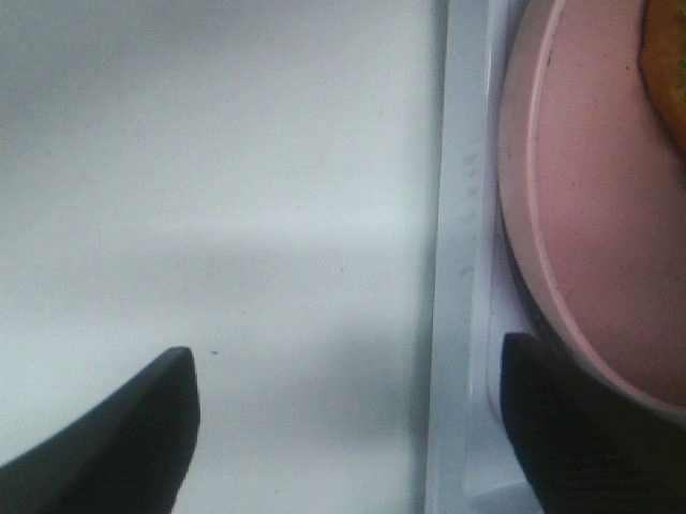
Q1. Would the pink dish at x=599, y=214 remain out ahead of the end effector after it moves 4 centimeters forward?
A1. Yes

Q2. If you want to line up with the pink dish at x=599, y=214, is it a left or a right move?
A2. Right

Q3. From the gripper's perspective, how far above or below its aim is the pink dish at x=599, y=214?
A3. Up 0.8 centimeters

